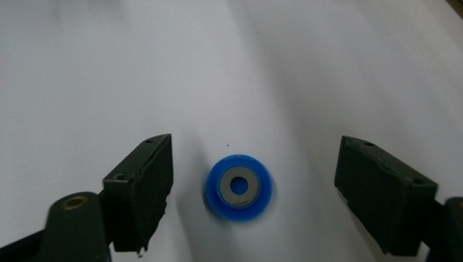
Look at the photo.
The small blue disc less wide than 60mm? Yes or no?
=> Yes
Estimate the distance that separates the blue washer at x=240, y=214 and the small blue disc at x=238, y=183.
=> 13mm
Jaw opening for the blue washer?
=> 29mm
